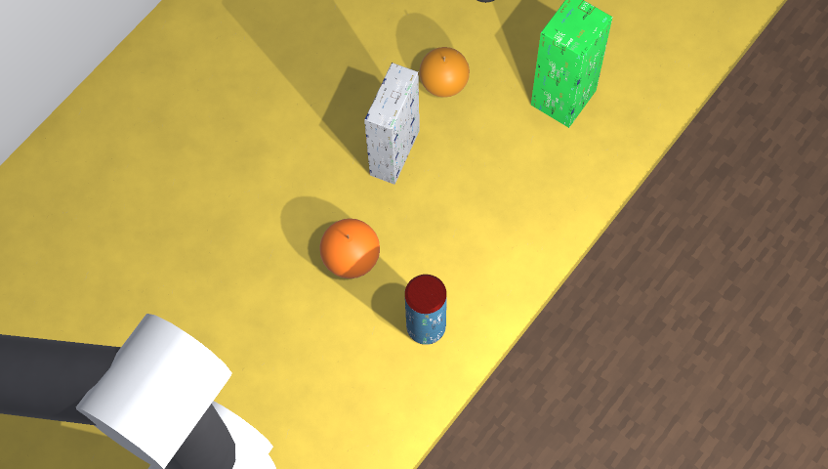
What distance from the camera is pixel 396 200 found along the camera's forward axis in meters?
1.99

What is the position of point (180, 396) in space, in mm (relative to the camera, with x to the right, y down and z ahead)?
(-227, 157, 1383)

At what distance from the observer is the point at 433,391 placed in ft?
6.17

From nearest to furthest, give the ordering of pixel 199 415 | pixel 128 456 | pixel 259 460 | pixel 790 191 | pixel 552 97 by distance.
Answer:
pixel 199 415, pixel 259 460, pixel 128 456, pixel 552 97, pixel 790 191

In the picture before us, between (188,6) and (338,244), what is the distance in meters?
0.48

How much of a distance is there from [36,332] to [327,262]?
1.327 feet

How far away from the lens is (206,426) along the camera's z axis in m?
1.49

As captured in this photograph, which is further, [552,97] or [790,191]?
[790,191]

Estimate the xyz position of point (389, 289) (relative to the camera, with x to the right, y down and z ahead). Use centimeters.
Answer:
(-3.4, 7.5, 193.7)

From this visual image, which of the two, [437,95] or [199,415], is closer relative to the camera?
[199,415]

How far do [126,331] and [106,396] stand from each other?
55.3 cm

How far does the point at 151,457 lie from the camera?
1.37m

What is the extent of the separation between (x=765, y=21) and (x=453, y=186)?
527 millimetres

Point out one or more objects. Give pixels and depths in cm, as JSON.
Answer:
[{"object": "box", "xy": [570, 60], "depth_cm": 186.1}]

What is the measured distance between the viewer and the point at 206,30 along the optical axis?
6.865 feet

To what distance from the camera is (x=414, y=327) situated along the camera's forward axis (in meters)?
1.85

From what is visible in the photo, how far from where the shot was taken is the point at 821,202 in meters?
2.67

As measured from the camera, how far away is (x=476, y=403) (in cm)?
253.7
